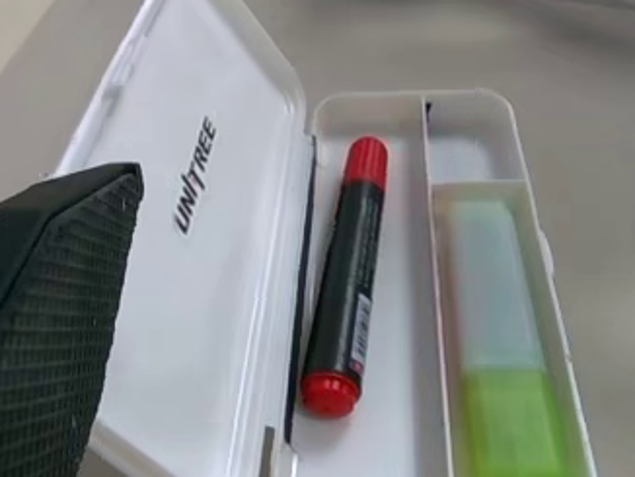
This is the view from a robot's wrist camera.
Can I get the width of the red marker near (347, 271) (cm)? approximately 1.6 cm
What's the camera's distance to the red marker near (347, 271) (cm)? approximately 25.8 cm
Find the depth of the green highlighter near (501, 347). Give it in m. approximately 0.232 m
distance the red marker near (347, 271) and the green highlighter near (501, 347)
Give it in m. approximately 0.057 m
